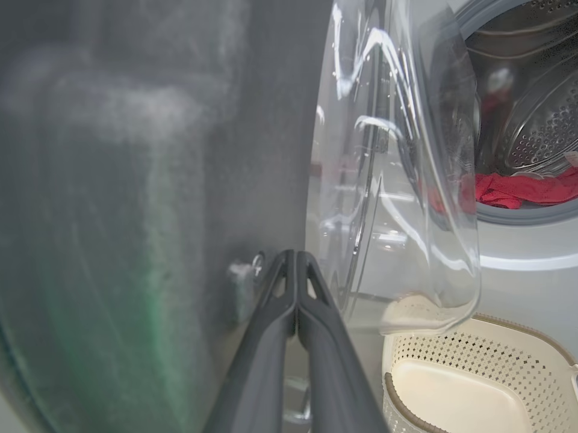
Which has more distance from the camera: the spot at x=488, y=115 or the spot at x=503, y=341?
Answer:
the spot at x=488, y=115
What depth does the camera see the spot at x=496, y=54 at?
Answer:
569 mm
Depth comparison between the spot at x=572, y=418 and the spot at x=484, y=355: which is farther?
Answer:
the spot at x=484, y=355
Tell me if the spot at x=478, y=398 is beyond 260 mm from the camera. Write 1 for yes and 0 for no.
Answer:
1
How far off is the spot at x=468, y=356 from whoever took this picture?
Answer:
503 mm
